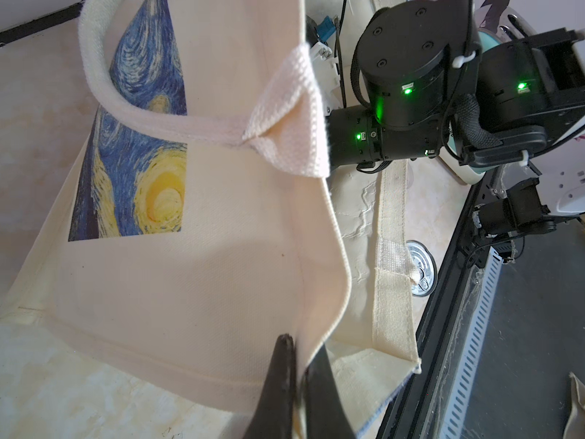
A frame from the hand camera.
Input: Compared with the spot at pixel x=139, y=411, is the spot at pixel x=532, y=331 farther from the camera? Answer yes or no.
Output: yes
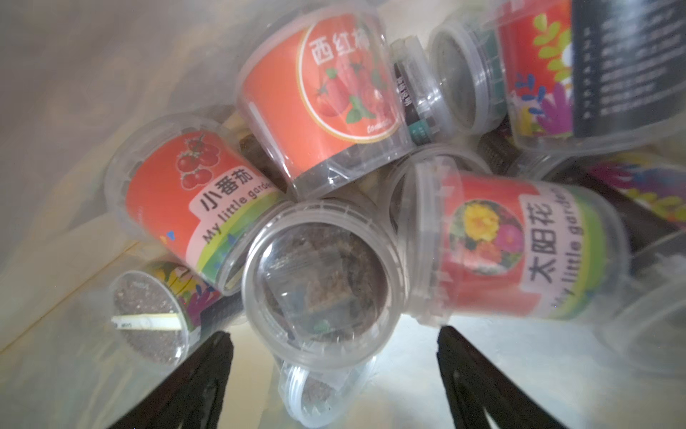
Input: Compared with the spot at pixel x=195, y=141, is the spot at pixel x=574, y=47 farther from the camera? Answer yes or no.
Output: no
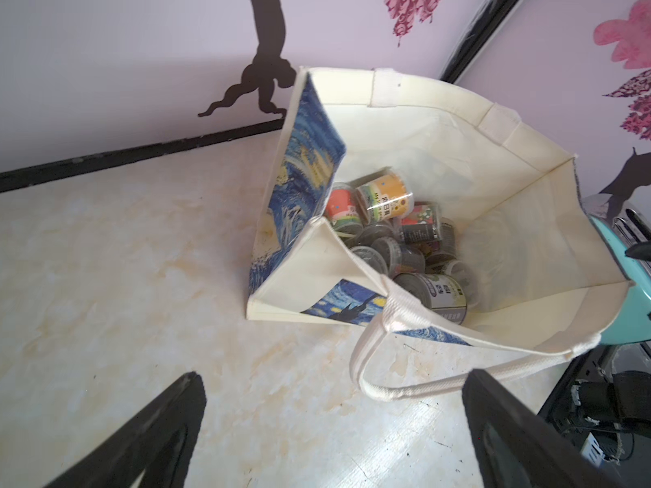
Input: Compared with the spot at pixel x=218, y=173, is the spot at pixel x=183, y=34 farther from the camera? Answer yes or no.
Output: no
